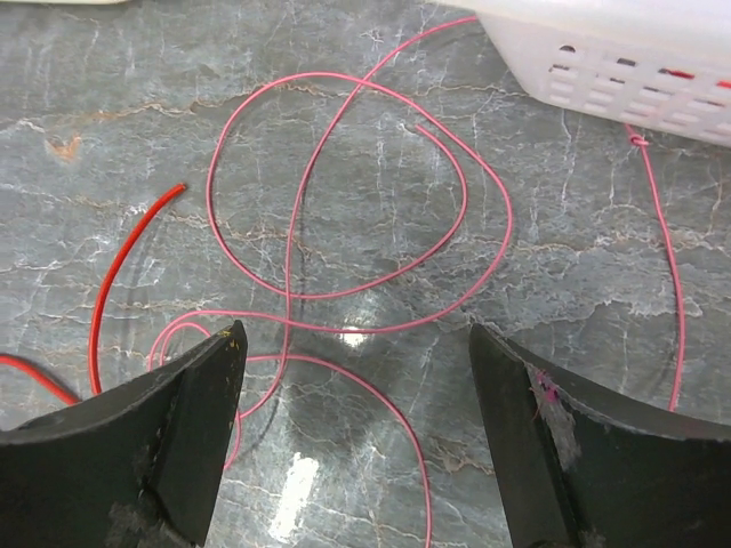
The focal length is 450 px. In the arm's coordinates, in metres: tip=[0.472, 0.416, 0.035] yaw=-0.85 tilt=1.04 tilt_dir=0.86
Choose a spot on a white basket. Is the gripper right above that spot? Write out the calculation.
White basket: at (645, 63)
Where the gripper would land: (367, 337)
Error right in the image: about 0.073 m
Error up in the image: about 0.049 m
Image right, in the arm's axes = (cos(yaw), sin(yaw)) = (cos(-0.85), sin(-0.85)) = (0.660, -0.751)
Image up, in the arm's axes = (-sin(yaw), cos(yaw)) = (0.751, 0.660)
Move = error right * image right + error up * image up = 0.073 * (0.660, -0.751) + 0.049 * (0.751, 0.660) = (0.085, -0.022) m
New position = tip + move = (0.472, 0.416) + (0.085, -0.022) = (0.557, 0.394) m
Length of the move = sqrt(0.085^2 + (-0.022)^2) = 0.088 m
Lined up (within 0.02 m)? 0.088 >= 0.02, so no
